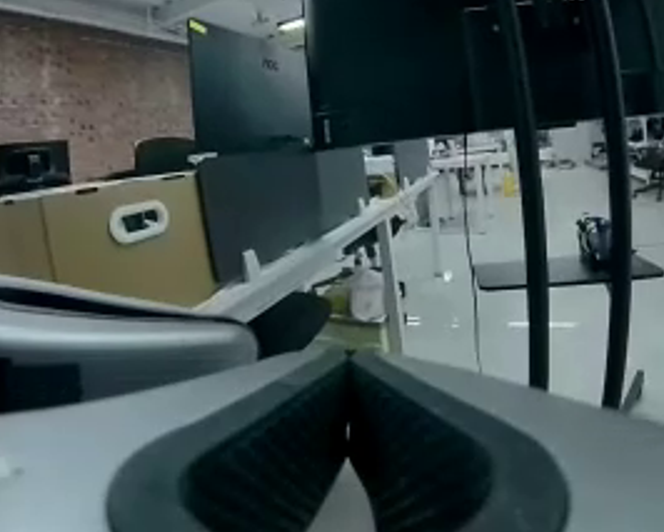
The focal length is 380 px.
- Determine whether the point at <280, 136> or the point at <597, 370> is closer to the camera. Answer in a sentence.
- Of the two, the point at <280, 136> and the point at <597, 370>, the one nearest the camera is the point at <280, 136>.
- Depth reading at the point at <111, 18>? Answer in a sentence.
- In this image, the depth of the point at <111, 18> is roughly 282 cm.
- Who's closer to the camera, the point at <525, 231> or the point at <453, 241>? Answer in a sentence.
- Of the two, the point at <525, 231> and the point at <453, 241>, the one nearest the camera is the point at <525, 231>.
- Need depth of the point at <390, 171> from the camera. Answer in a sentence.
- Looking through the camera, the point at <390, 171> is about 154 cm away.
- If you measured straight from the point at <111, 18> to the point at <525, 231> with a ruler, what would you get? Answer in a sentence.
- The point at <525, 231> lies at a distance from the point at <111, 18> of about 399 cm.
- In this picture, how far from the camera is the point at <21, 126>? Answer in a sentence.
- The estimated depth of the point at <21, 126> from the camera is 243 cm.
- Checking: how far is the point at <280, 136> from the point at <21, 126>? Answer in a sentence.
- The point at <280, 136> and the point at <21, 126> are 286 cm apart.
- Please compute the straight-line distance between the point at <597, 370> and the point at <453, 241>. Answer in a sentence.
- The segment joining the point at <597, 370> and the point at <453, 241> has a length of 215 cm.
